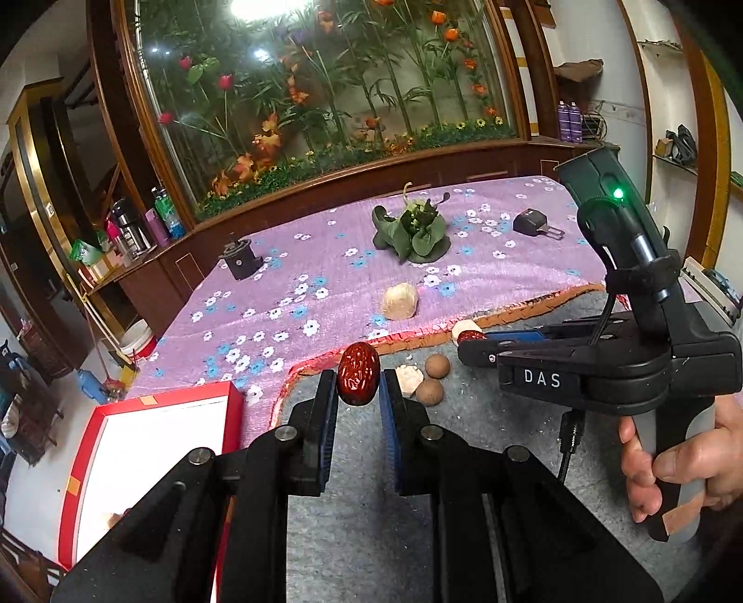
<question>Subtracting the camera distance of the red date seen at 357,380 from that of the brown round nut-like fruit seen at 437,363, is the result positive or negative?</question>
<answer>positive</answer>
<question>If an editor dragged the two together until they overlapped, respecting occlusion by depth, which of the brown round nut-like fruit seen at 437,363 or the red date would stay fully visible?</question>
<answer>the red date</answer>
